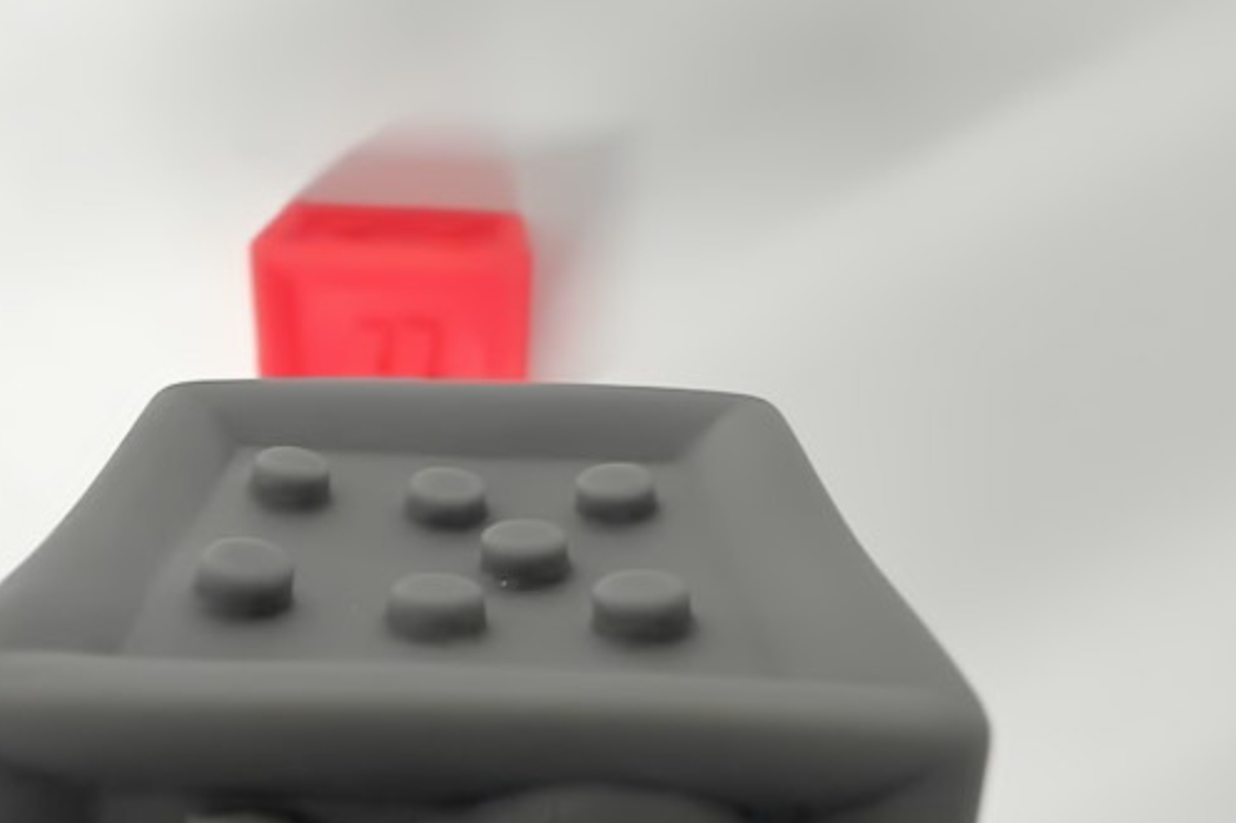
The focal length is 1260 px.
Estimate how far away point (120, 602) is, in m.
0.077
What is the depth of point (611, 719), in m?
0.069
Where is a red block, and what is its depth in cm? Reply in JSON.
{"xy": [370, 290], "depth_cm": 24.5}
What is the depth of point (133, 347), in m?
0.301
